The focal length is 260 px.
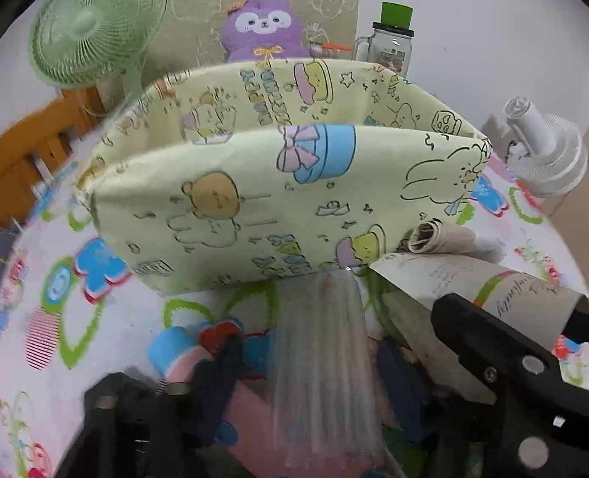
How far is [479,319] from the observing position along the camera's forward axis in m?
0.065

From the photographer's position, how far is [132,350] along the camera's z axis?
0.129 m

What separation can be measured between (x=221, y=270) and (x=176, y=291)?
0.127 ft

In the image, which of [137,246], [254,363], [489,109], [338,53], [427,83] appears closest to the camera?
[137,246]

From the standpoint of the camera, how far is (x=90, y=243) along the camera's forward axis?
18.6 centimetres

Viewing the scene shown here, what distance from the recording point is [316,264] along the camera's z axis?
148mm

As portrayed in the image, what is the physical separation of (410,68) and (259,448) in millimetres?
689

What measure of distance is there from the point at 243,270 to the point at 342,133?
0.089 m

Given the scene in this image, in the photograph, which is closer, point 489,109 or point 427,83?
point 427,83

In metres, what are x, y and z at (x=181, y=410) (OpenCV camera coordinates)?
(-0.037, 0.052, 0.062)

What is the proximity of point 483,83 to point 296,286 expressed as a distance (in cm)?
76.1

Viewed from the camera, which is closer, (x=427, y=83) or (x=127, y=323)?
(x=127, y=323)

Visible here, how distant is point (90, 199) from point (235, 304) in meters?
0.102

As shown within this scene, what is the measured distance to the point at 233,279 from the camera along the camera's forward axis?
14.6 centimetres

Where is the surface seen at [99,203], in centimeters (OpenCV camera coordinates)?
(-7.5, -1.6, 7.9)

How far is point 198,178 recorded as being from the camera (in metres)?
0.084

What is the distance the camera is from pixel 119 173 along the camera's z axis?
0.247 ft

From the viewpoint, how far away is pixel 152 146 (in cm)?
14.8

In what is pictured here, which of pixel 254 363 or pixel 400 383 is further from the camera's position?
pixel 254 363

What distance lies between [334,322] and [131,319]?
133mm

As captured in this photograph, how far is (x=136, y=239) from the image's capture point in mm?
100

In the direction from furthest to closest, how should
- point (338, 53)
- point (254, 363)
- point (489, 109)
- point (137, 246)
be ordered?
point (489, 109) → point (338, 53) → point (254, 363) → point (137, 246)

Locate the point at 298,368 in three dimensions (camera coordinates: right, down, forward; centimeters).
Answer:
(0.1, 6.6, 12.1)
